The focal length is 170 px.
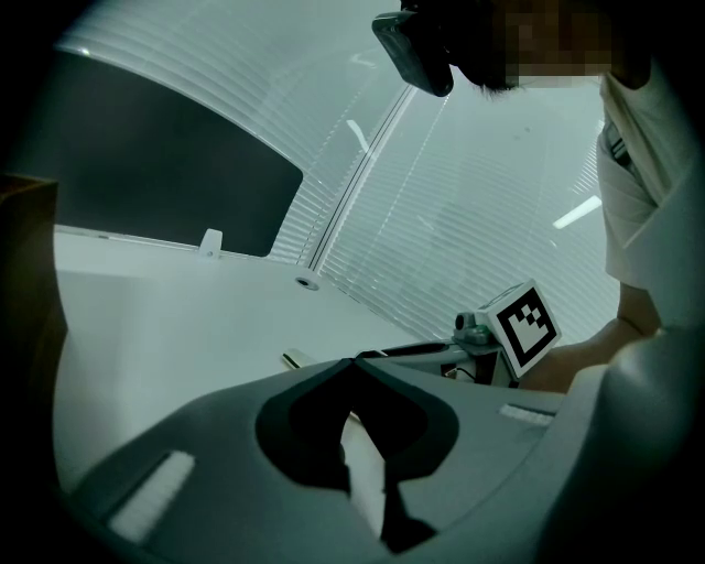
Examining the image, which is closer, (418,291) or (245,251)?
(245,251)

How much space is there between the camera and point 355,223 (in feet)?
1.91

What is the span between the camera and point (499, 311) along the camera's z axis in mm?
137

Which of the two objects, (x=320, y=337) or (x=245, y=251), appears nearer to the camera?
(x=320, y=337)

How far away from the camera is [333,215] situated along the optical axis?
1.872 feet

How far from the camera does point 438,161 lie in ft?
1.50

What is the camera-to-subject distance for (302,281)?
1.404 ft

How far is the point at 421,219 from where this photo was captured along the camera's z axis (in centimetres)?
47.7

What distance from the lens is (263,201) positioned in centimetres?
32.0

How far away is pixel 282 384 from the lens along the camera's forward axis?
0.06 metres

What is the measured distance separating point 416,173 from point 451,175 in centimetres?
11.4

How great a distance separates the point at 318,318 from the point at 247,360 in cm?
16.4

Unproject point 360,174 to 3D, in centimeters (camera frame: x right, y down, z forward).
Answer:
(3.0, -39.6, 55.9)

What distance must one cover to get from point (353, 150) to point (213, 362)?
0.66 m

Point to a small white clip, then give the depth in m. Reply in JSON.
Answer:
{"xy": [210, 240], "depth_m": 0.263}

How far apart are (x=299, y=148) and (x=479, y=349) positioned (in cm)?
52.2

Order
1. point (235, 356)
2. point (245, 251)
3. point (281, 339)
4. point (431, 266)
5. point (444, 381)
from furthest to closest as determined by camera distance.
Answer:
1. point (431, 266)
2. point (245, 251)
3. point (281, 339)
4. point (235, 356)
5. point (444, 381)

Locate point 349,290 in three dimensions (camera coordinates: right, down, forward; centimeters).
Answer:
(-1.0, 3.3, 56.4)
